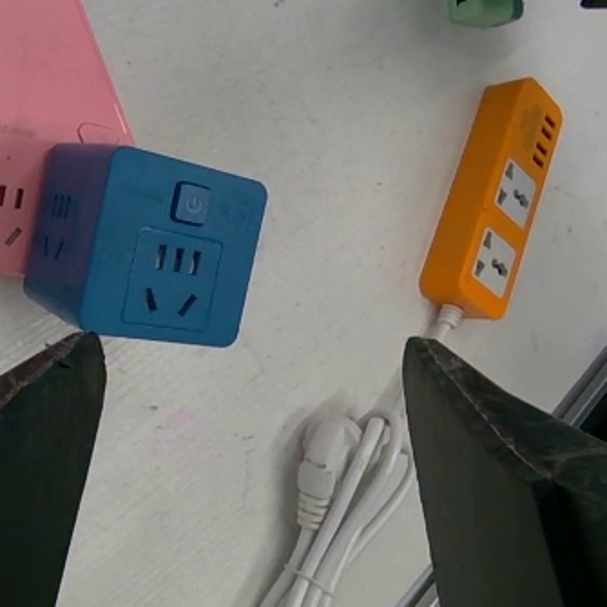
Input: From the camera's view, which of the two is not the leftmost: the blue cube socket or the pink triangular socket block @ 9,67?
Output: the blue cube socket
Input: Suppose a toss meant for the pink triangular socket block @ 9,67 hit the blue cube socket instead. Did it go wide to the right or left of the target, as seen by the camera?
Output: right
